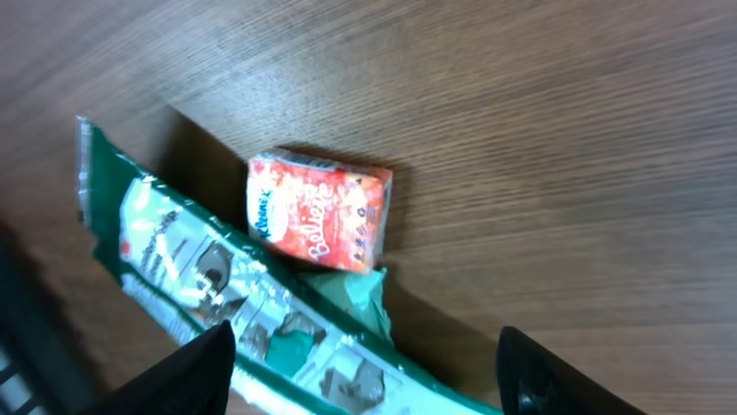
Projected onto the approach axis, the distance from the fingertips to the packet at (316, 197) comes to 10.4 cm.
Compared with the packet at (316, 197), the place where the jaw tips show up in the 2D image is lower.
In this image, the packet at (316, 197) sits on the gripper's left.
